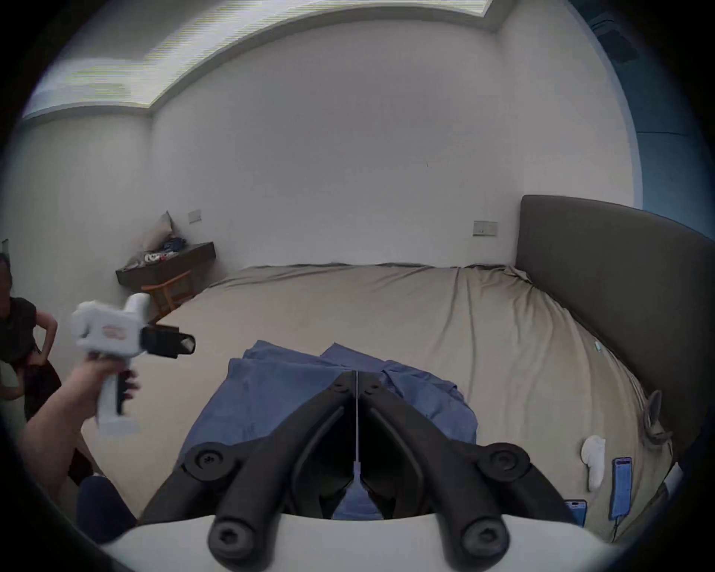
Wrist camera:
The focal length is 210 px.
- the spot at (286, 129) camera distance: 1065 millimeters
- the spot at (206, 366) depth: 519 millimeters
- the spot at (520, 143) depth from viewpoint: 873 millimeters
- the spot at (197, 418)/the spot at (203, 178) farther from lens: The spot at (203, 178)
- distance from camera to the spot at (315, 214): 1274 millimeters
- sensor-to-spot at (403, 106) distance: 930 millimeters
